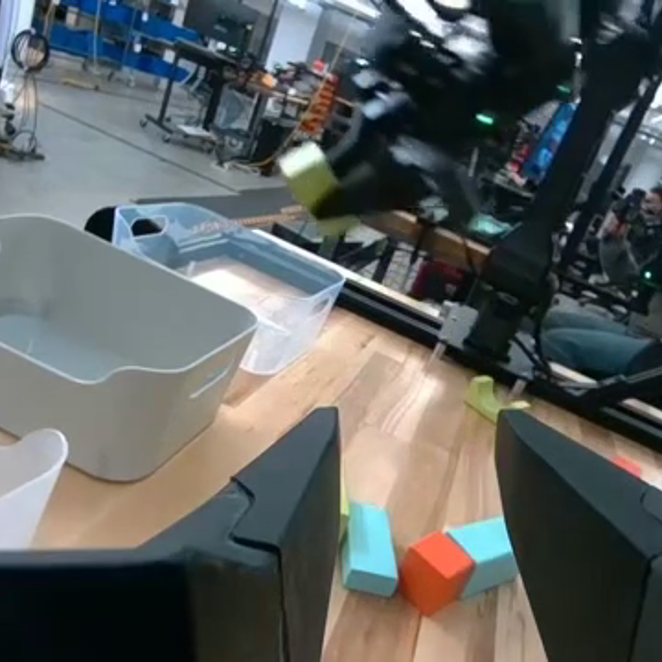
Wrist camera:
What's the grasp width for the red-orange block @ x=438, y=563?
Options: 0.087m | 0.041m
0.041m
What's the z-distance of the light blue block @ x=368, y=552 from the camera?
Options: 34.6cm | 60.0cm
34.6cm
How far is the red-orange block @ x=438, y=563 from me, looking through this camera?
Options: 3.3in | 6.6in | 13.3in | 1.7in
13.3in
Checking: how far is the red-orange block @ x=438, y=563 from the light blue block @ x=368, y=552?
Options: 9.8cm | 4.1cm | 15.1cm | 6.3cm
4.1cm
